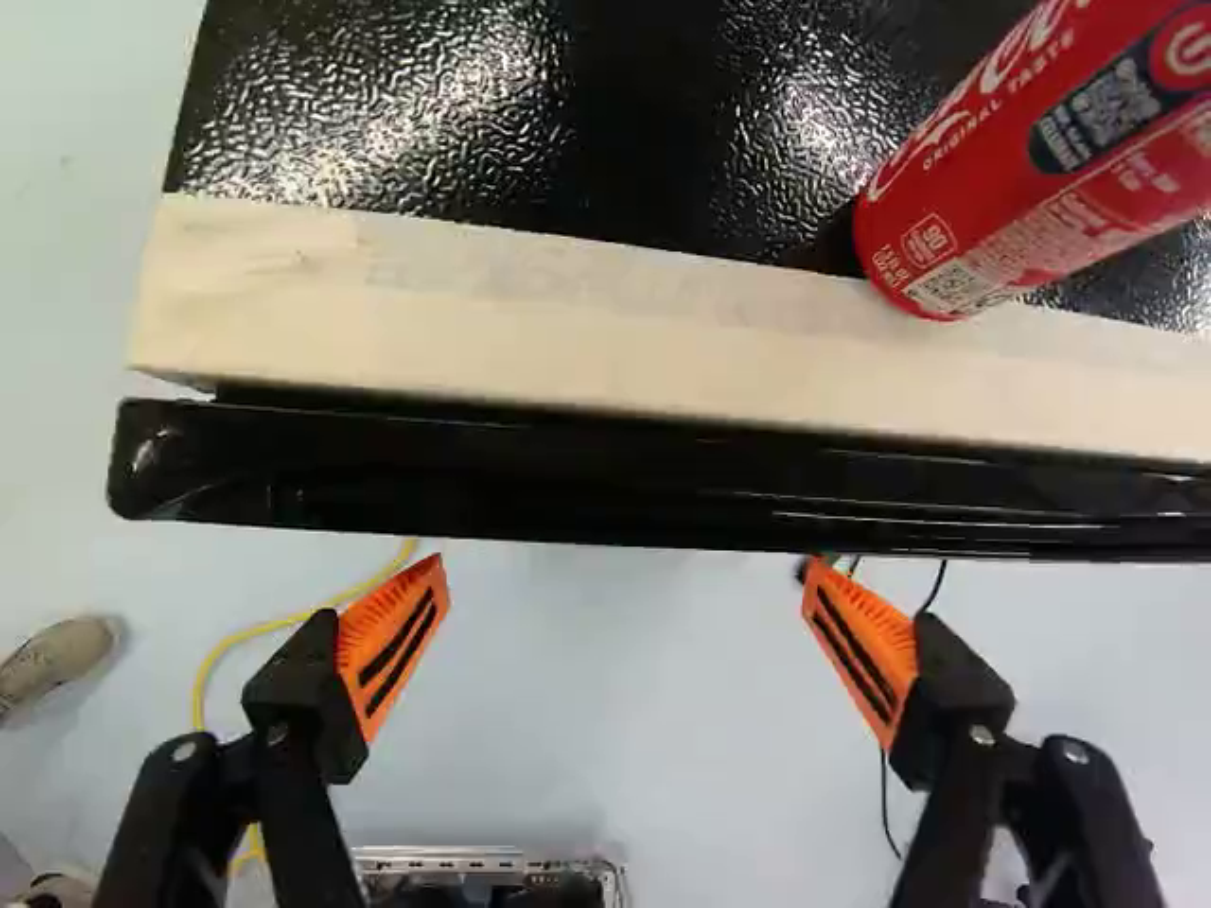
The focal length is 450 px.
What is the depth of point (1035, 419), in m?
0.154
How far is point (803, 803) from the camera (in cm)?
96.3
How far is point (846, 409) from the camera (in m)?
0.144
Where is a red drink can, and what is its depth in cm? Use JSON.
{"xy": [1066, 152], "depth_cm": 9.9}
